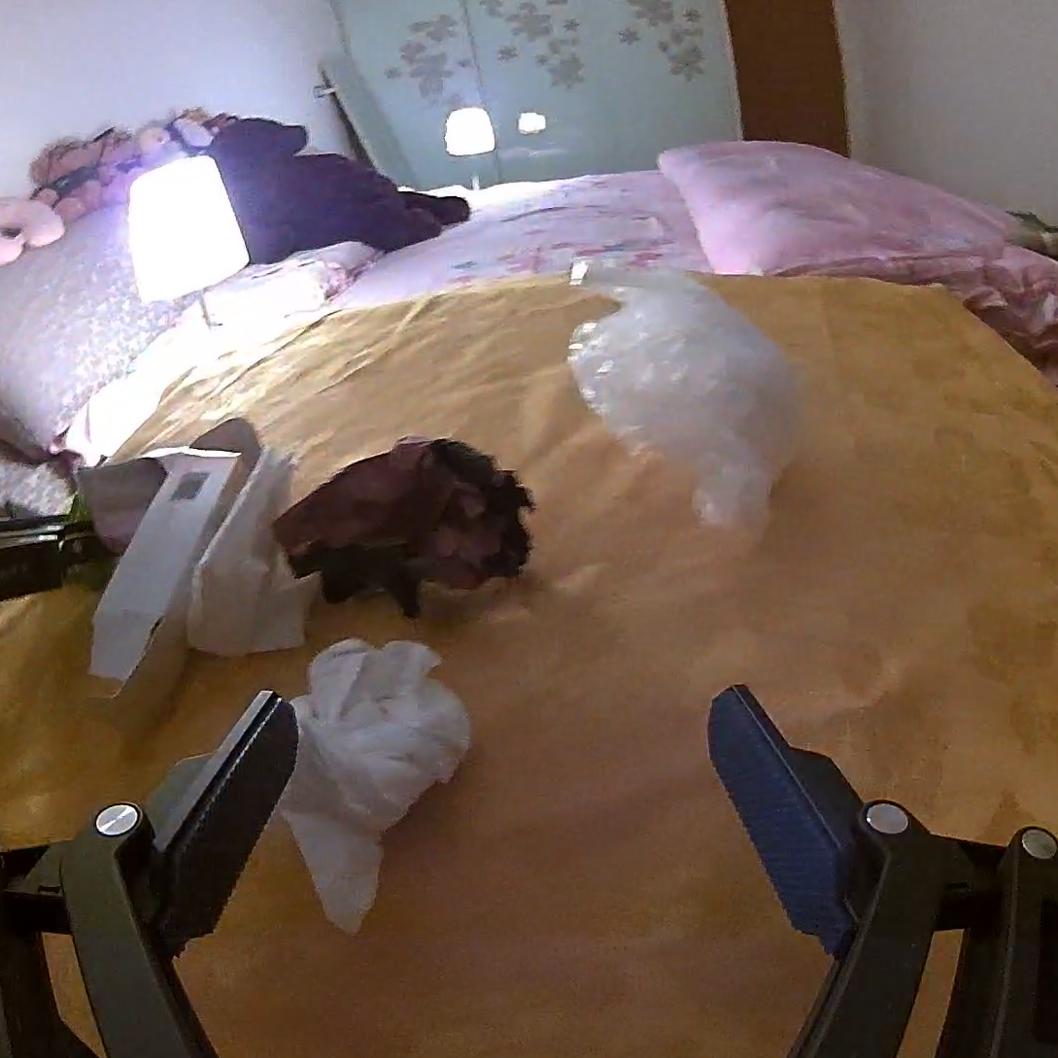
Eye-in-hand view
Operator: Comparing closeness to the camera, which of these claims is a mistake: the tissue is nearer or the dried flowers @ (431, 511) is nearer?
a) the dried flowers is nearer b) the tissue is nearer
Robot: a) the dried flowers is nearer
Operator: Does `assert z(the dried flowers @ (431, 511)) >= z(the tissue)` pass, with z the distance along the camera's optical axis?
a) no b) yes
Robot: b) yes
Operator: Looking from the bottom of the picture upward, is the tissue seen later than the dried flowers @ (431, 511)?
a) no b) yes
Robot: a) no
